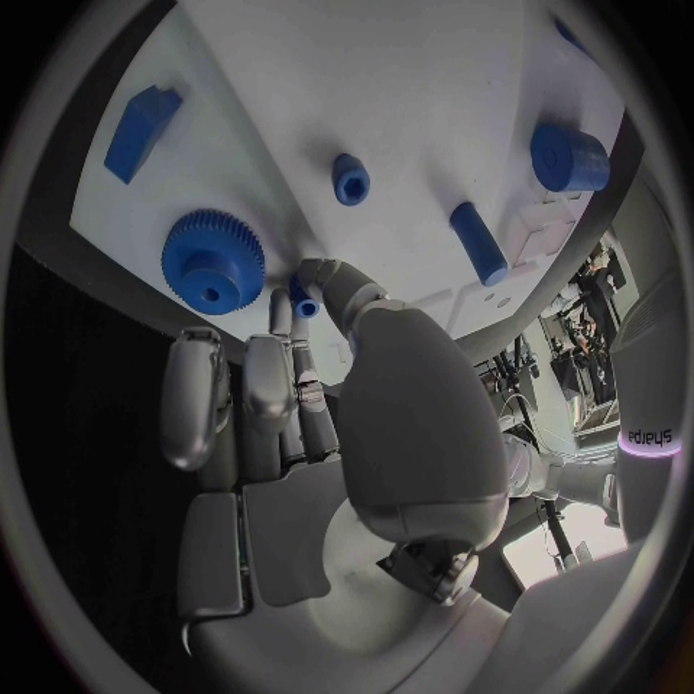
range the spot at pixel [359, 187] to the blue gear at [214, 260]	3 inches
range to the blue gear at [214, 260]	3 inches
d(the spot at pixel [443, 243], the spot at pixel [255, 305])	5 inches
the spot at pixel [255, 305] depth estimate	5 inches
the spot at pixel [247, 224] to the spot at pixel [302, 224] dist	1 inch
